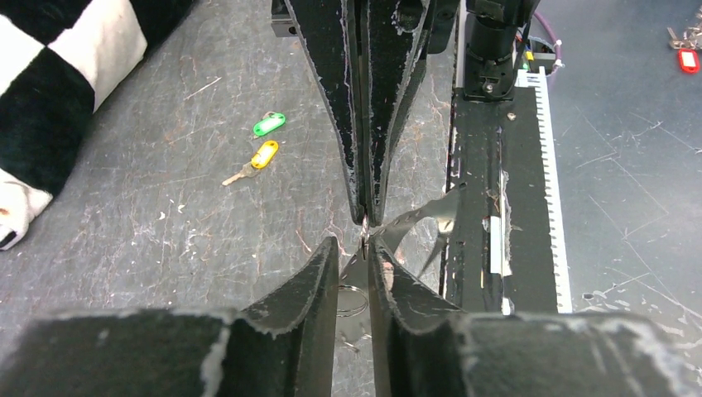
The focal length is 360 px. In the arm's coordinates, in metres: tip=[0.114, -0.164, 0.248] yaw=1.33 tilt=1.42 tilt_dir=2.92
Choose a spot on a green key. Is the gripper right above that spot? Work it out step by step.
Green key: at (274, 120)
Spot straight below the gripper: (379, 342)
Error right in the image ≈ -0.138 m
Error up in the image ≈ 0.304 m
Image right, in the arm's axes = (cos(yaw), sin(yaw)) = (cos(1.33), sin(1.33)) = (0.238, 0.971)
Image up, in the arm's axes = (-sin(yaw), cos(yaw)) = (-0.971, 0.238)
Move = error right · image right + error up · image up = -0.138 · (0.238, 0.971) + 0.304 · (-0.971, 0.238) = (-0.328, -0.062) m
New position = tip + move = (0.114, -0.164) + (-0.328, -0.062) = (-0.214, -0.226) m
Length of the move = √((-0.328)² + (-0.062)²) = 0.334 m
Lined up (within 0.02 m)? 0.334 ≥ 0.02, so no
